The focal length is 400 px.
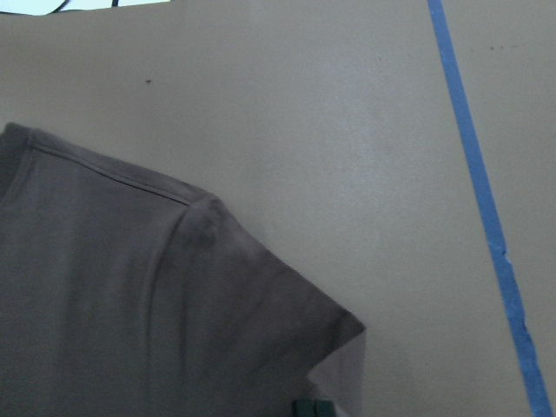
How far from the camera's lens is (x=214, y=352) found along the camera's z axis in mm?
230

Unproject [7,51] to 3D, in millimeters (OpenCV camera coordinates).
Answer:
(-230, -132, 338)

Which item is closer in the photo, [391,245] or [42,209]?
[391,245]

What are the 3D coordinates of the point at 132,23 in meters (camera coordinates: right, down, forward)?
(-0.125, -0.158, 0.343)

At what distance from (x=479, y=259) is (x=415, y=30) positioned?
187 millimetres

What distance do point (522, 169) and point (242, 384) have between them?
0.222 meters

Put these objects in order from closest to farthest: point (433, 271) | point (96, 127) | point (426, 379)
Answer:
point (426, 379) < point (433, 271) < point (96, 127)

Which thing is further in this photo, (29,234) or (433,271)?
(29,234)

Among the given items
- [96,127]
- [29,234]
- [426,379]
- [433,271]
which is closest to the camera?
[426,379]

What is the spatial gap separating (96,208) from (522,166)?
0.287 metres

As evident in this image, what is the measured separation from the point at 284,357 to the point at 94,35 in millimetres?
303

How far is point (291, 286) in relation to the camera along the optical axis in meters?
0.243

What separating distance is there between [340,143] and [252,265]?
10.6 cm

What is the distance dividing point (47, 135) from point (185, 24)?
14.3 centimetres

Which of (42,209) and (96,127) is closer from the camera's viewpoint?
(42,209)

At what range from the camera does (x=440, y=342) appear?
0.226 m

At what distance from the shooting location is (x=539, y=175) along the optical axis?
0.261 metres

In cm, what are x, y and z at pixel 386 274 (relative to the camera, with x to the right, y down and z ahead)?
(6.5, 4.1, 24.3)

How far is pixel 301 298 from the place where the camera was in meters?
0.239

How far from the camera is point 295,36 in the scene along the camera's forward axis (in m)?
0.324

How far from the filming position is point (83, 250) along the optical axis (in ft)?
0.865

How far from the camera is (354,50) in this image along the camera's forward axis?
1.030ft

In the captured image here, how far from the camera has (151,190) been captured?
27.8 centimetres
